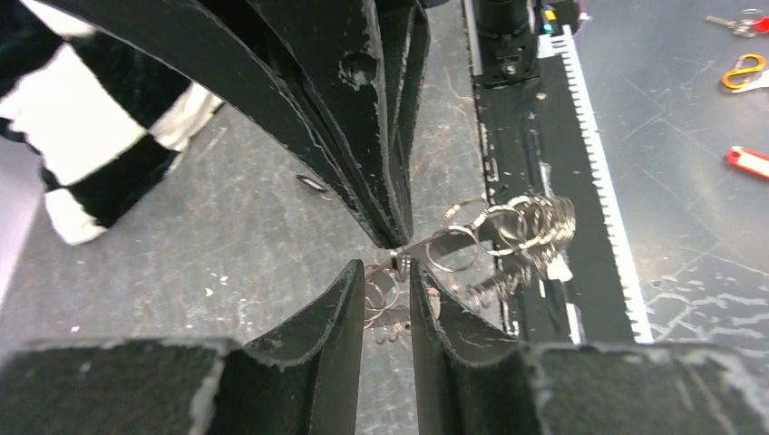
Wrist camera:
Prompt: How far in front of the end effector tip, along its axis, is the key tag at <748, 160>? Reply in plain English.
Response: 0.207 m from the fingertips.

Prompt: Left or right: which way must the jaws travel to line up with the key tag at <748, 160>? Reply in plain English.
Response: I'd say right.

